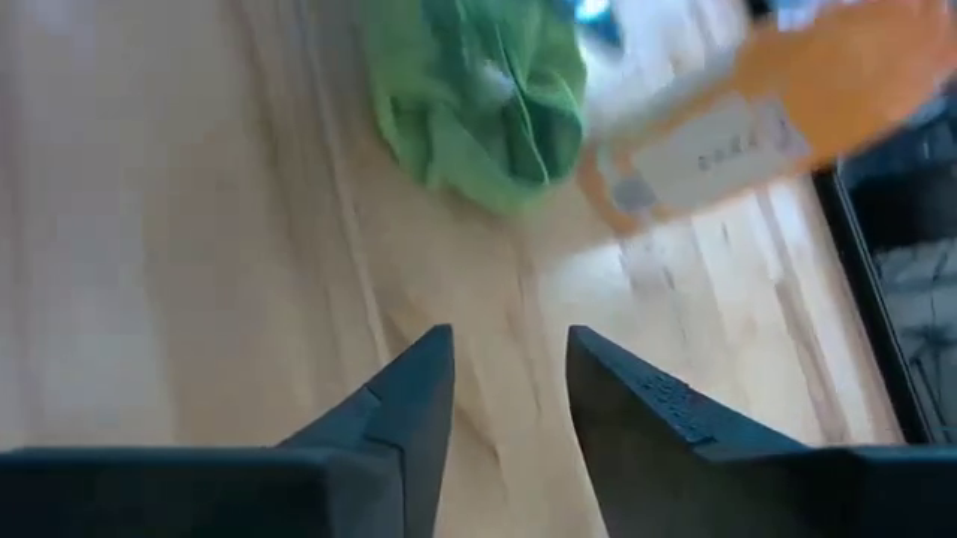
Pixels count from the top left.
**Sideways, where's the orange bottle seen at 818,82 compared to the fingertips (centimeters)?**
right: 14.6cm

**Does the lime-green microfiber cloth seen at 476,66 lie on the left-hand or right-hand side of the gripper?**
left

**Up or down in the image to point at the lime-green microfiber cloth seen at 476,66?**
up

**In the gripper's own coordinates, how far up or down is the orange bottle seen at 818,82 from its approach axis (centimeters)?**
up: 5.8cm

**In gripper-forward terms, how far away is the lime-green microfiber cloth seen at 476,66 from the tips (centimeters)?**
17.5cm

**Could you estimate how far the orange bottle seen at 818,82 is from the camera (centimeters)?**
22.2cm

